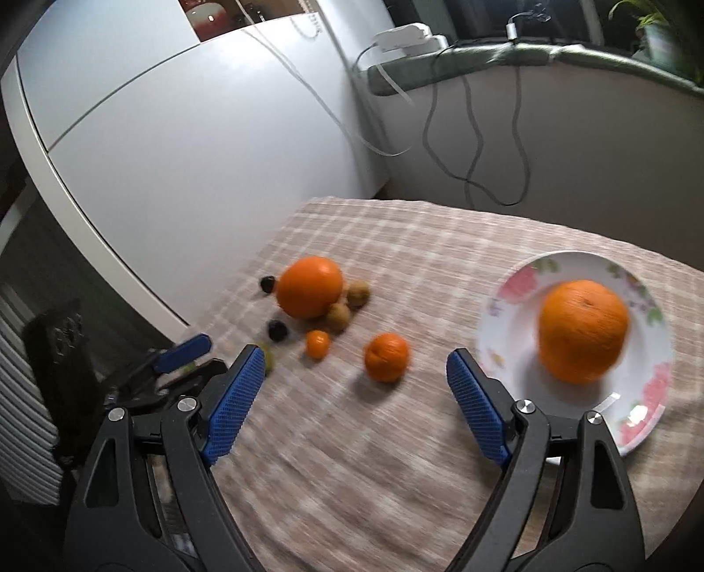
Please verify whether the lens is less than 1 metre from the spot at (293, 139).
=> Yes
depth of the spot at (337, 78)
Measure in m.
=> Its depth is about 0.513 metres.
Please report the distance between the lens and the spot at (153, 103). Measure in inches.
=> Estimated at 10.6 inches.
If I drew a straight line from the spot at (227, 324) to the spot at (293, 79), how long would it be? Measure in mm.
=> 485 millimetres or so.
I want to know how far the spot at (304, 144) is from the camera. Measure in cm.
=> 51.0 centimetres, roughly.
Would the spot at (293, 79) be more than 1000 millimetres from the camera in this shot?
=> No
